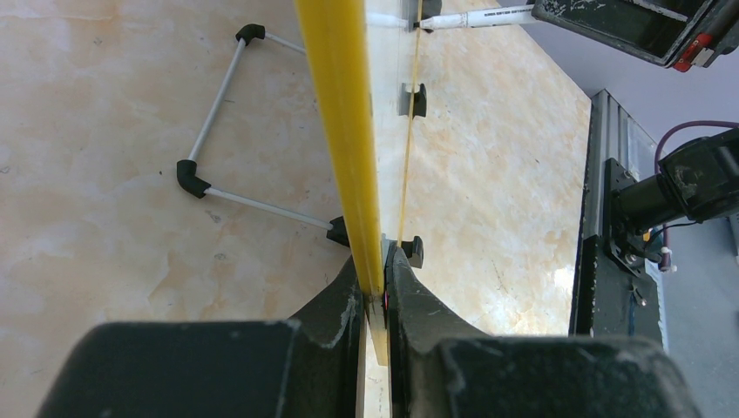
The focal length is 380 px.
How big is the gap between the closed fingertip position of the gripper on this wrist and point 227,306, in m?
0.11

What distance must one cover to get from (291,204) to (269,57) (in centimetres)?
13.2

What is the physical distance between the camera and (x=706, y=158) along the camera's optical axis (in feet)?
1.34

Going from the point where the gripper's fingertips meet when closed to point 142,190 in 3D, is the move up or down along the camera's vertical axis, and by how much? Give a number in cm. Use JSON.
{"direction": "up", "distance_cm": 3.0}

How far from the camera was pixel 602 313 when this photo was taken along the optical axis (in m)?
0.40

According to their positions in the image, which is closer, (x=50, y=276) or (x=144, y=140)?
(x=50, y=276)

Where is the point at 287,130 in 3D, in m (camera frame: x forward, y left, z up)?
(0.284, 0.067, 0.060)

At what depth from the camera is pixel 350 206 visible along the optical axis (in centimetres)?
7.6

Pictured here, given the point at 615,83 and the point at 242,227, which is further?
the point at 615,83

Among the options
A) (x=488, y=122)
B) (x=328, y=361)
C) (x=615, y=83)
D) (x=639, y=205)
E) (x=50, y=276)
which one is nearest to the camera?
(x=328, y=361)

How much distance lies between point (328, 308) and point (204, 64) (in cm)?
24.8

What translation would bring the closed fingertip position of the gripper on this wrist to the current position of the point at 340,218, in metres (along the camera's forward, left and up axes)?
(0.122, 0.025, 0.013)

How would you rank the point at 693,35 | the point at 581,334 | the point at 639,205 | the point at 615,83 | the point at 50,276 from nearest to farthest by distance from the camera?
the point at 50,276, the point at 693,35, the point at 581,334, the point at 639,205, the point at 615,83

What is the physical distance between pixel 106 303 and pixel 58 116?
11.0 centimetres

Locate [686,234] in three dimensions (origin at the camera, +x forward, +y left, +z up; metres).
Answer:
(0.623, -0.520, -0.043)

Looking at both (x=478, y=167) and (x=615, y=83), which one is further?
(x=615, y=83)

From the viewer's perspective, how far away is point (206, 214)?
0.744 feet

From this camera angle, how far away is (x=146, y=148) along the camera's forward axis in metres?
0.23

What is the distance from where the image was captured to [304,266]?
0.809ft

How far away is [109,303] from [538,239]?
0.37 meters

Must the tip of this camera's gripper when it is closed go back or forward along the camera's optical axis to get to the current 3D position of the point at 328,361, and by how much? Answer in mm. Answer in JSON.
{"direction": "back", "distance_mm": 97}

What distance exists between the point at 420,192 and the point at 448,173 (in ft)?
0.16

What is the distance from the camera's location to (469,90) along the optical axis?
1.481 feet

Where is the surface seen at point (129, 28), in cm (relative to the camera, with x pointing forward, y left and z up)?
(25.1, 16.6, 12.2)

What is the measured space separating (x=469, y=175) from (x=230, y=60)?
24.0 cm

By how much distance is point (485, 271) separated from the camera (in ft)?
1.10

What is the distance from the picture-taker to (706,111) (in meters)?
0.68
